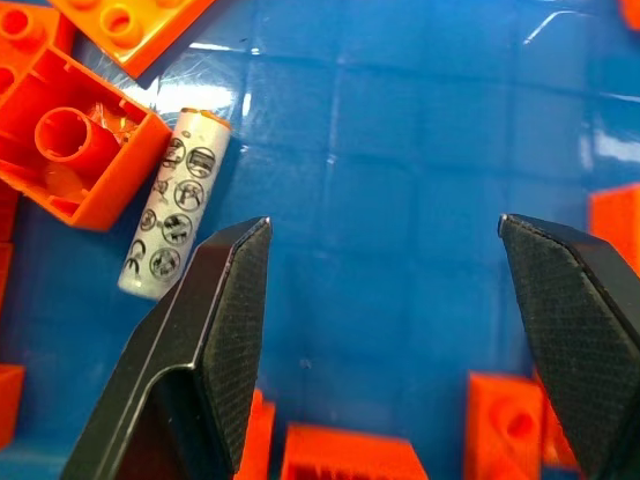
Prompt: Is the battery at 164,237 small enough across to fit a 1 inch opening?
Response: yes

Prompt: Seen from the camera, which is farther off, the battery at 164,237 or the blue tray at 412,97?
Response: blue tray

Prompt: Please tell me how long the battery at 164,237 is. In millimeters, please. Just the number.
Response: 49

